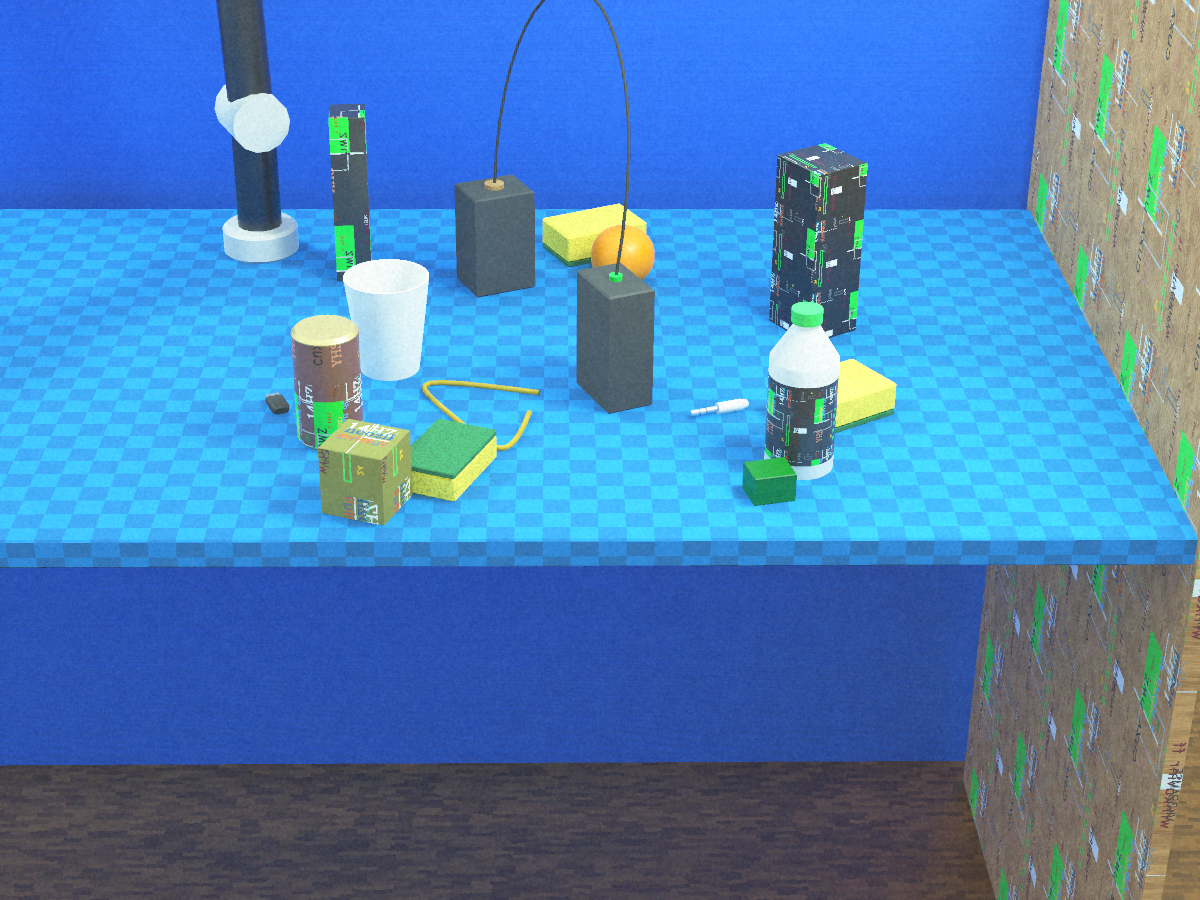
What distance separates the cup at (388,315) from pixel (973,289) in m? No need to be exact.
approx. 0.7 meters
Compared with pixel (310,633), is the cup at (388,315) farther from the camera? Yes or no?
no
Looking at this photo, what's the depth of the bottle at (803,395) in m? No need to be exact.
approx. 2.0 meters
